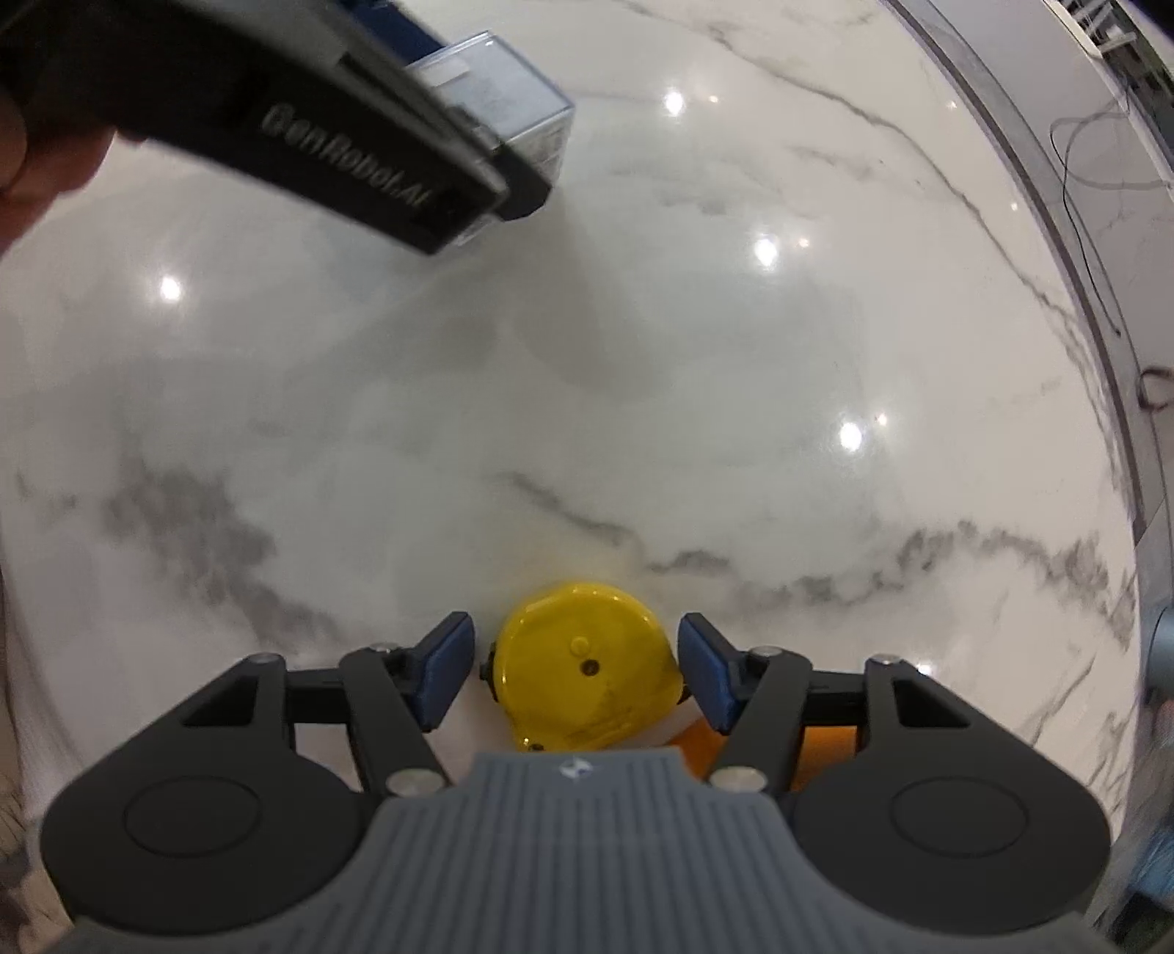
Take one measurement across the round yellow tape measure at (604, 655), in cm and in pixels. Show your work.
Actual span ~ 4.6 cm
Endpoints: (499, 702), (662, 631)
Apparent span = sqrt((662 - 499)**2 + (702 - 631)**2) = 178 px
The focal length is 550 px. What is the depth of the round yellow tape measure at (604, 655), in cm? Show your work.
Depth = focal length * actual span / apparent span = 550 * 4.6 / 178 = 14.2 cm
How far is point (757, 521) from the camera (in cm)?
17.8
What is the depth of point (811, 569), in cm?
18.0
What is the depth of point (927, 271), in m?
0.20
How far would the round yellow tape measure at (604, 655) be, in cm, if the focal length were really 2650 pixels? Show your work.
Depth = focal length * actual span / apparent span = 2650 * 4.6 / 178 = 68.5 cm
